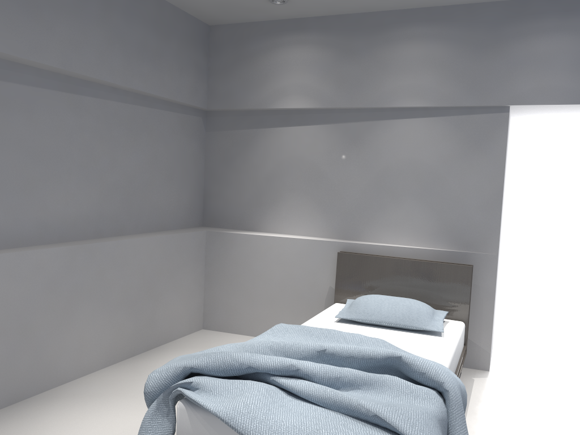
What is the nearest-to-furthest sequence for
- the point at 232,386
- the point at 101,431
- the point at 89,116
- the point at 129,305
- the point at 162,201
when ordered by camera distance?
1. the point at 232,386
2. the point at 101,431
3. the point at 89,116
4. the point at 129,305
5. the point at 162,201

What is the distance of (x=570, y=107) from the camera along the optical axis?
3.65 m

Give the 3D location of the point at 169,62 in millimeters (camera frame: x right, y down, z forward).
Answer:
(-973, -1252, 4060)

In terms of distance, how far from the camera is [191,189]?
182 inches

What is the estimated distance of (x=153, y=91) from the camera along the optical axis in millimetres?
3894

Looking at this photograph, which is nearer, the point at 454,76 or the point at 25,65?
the point at 25,65

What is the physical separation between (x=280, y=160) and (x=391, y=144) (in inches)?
39.3

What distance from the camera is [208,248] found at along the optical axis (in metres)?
4.49

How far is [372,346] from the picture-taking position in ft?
9.30

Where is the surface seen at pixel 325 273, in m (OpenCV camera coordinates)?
(0.29, 0.47, 4.18)

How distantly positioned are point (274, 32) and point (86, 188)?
2064mm

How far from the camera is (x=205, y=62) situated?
4.54 m

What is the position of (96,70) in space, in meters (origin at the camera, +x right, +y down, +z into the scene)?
(-1.29, -0.98, 3.34)

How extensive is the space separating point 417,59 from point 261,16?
1.36 m

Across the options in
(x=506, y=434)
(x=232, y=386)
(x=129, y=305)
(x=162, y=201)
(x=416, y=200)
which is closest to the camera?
(x=232, y=386)

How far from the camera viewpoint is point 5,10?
2714mm

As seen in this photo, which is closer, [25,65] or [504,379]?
[25,65]

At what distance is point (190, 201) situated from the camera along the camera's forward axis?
4.62 meters

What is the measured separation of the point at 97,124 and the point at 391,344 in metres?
2.48

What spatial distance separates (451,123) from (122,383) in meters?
3.01

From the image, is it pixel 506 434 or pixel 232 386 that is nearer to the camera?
pixel 232 386

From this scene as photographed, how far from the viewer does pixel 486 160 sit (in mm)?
3766

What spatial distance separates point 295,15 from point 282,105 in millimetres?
735
